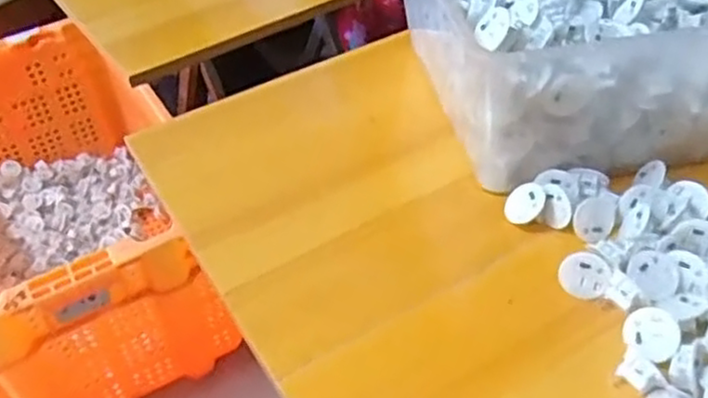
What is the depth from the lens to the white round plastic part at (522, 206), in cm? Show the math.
Edges: (526, 183), (525, 224)
True span across the view ≈ 3.0 cm
Apparent span = √((526 − 525)² + (224 − 183)²) = 41 px
Focal length ≈ 690 px
Distance from the camera = focal length × true span / apparent span = 690 × 3.0 / 41 = 50.5 cm
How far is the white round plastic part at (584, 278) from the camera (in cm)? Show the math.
Edges: (557, 275), (612, 275)
True span across the view ≈ 3.7 cm
Apparent span = 612 − 557 = 55 px
Distance from the camera = focal length × true span / apparent span = 690 × 3.7 / 55 = 46.4 cm
